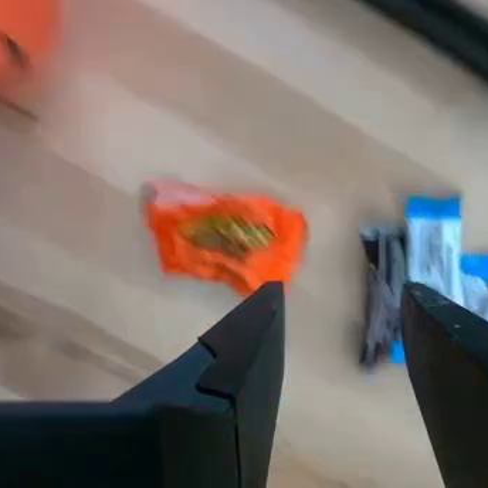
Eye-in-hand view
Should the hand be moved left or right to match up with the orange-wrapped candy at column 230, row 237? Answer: Left
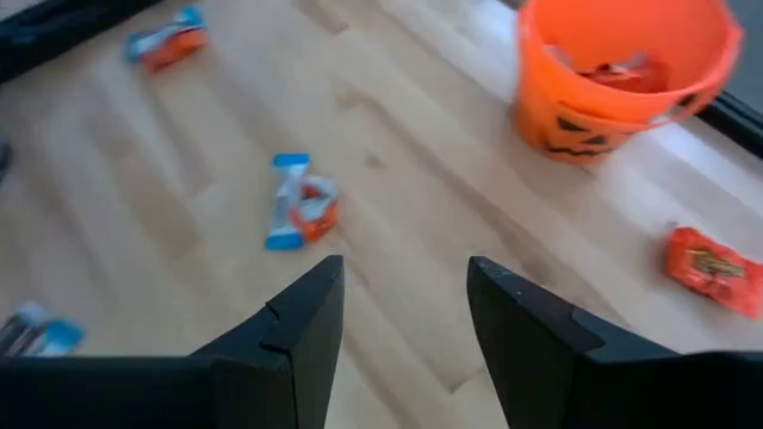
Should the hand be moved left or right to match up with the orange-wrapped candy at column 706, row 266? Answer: Right
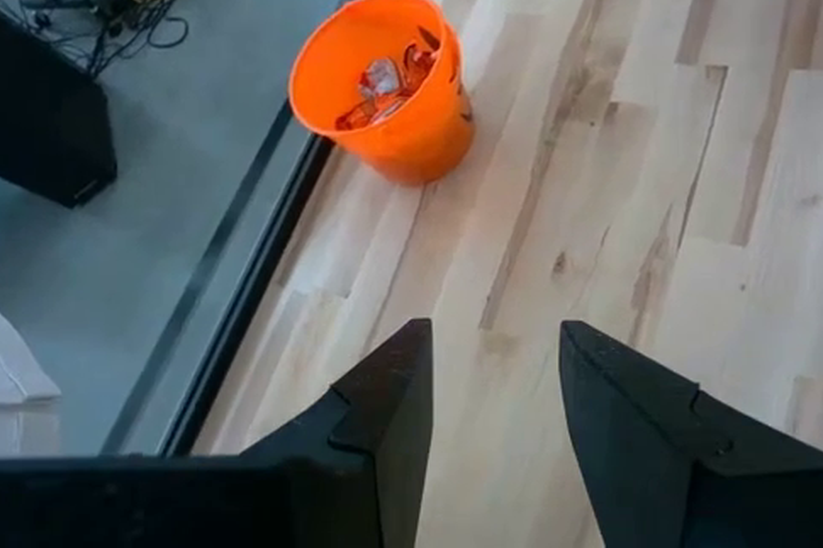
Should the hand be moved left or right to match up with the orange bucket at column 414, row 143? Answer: Left
